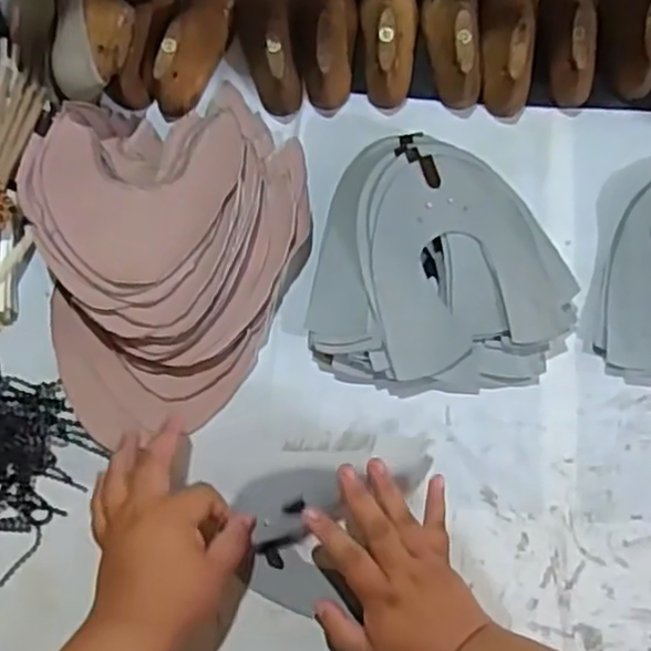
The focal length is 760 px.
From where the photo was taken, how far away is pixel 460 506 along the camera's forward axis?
23.36 inches

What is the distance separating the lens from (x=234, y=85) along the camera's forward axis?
70.5 centimetres

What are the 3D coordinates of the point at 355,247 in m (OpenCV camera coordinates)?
(0.024, -0.062, 0.613)

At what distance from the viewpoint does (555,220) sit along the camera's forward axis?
0.665 meters

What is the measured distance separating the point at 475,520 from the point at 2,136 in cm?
50.9

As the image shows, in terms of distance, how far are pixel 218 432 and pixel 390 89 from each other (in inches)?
12.95

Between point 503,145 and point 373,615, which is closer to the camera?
point 373,615

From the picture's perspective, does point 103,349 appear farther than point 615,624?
Yes

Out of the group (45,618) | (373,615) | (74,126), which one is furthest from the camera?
(74,126)

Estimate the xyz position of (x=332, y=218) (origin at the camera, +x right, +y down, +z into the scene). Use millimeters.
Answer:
(6, -87, 634)

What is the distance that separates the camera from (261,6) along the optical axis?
70.5 cm

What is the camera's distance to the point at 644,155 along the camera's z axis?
67.9cm

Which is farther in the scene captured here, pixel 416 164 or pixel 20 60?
pixel 20 60

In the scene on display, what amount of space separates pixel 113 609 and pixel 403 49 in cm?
50.9

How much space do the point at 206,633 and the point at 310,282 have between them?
28.7cm

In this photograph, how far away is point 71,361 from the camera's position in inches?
24.67

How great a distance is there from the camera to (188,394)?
619mm

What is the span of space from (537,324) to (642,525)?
17.7 cm

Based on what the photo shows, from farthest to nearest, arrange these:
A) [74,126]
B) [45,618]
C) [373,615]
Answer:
[74,126] → [45,618] → [373,615]

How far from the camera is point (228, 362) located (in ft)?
2.033

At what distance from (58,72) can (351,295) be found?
296mm

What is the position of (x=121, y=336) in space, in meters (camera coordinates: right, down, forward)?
(-0.161, 0.009, 0.607)

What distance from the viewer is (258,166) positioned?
25.60 inches
